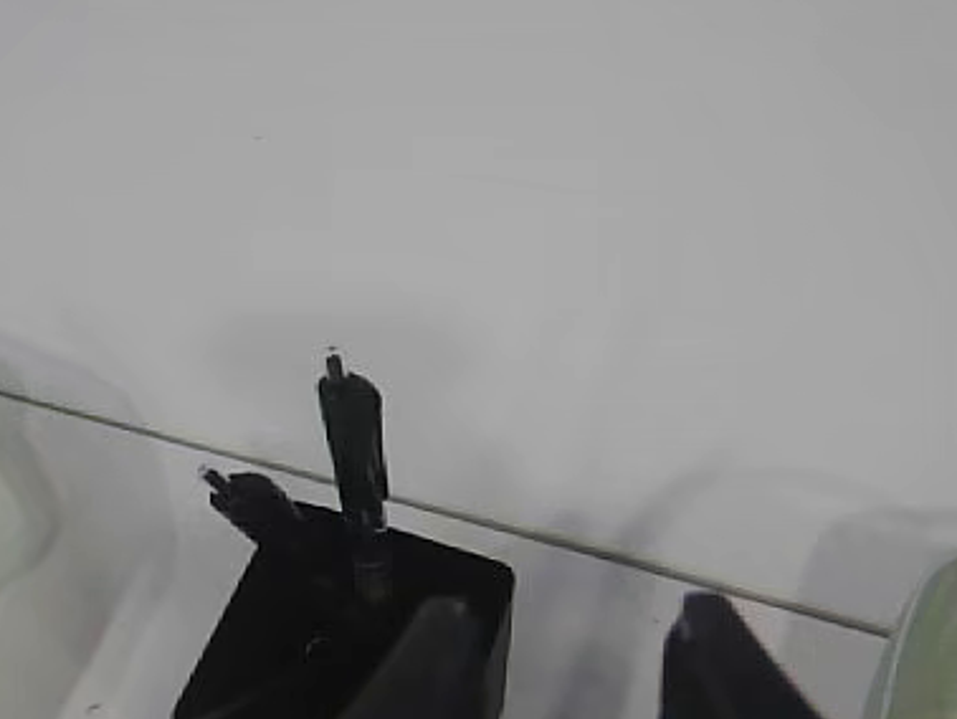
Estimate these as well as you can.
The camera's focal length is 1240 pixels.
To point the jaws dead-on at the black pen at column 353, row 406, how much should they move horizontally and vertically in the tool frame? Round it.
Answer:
Shift 5 cm left and 7 cm down.
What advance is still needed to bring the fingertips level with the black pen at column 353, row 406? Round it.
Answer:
20 cm along the approach axis.
